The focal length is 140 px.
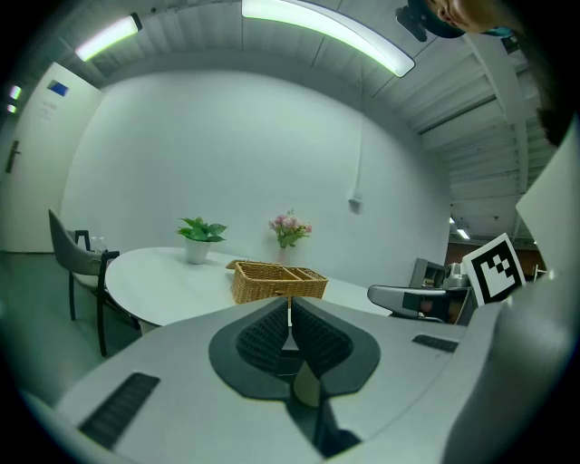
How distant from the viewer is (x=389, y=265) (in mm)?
1080

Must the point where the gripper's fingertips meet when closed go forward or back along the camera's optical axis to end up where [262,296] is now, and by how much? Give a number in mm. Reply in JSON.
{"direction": "forward", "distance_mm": 221}

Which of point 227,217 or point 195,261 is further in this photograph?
point 227,217

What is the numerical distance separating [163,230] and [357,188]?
138.5 centimetres

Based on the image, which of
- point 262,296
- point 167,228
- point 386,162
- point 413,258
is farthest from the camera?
point 413,258

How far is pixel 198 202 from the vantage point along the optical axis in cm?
75.3

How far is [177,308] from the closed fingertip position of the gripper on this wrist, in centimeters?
30.8

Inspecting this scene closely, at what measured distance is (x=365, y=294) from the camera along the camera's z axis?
2.145 ft

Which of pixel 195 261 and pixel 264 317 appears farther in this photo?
pixel 195 261

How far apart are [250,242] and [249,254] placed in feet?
0.24

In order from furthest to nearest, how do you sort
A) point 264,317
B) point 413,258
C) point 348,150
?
point 413,258 → point 348,150 → point 264,317

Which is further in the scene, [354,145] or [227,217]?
[354,145]

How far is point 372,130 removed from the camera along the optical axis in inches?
39.13

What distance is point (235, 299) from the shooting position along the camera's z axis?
1.139 ft

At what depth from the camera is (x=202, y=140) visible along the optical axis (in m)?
0.73

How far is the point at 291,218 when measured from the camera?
66.8 cm

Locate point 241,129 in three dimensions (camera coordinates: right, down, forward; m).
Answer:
(-0.324, -0.693, 0.781)

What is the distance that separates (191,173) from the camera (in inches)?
28.93

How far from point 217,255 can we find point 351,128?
1383 mm

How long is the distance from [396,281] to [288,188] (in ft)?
4.42

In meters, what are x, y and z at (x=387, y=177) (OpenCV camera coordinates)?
(0.884, -0.484, 1.037)

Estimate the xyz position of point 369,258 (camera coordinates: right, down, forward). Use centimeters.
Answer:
(65.6, 23.0, 102.1)

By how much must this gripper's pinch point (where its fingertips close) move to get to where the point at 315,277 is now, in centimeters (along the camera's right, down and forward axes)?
(9.9, 13.5, 41.8)

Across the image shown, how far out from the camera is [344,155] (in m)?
0.94

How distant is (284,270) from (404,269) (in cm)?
138.9

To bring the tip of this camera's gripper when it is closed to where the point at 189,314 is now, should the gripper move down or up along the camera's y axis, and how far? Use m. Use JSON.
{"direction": "down", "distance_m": 0.128}

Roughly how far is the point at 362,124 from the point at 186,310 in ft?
5.34
